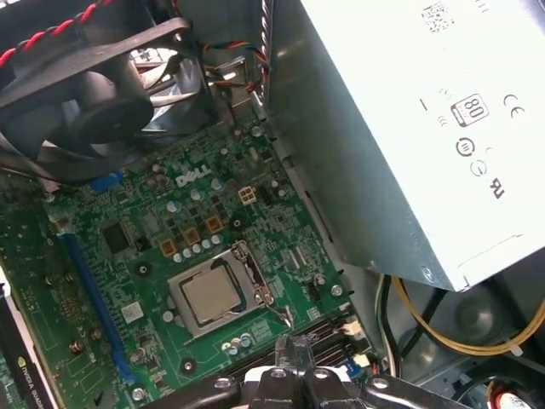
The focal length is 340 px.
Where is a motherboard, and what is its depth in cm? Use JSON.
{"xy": [159, 276], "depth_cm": 24.2}
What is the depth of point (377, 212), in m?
0.14
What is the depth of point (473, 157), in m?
0.11
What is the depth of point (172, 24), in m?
0.11
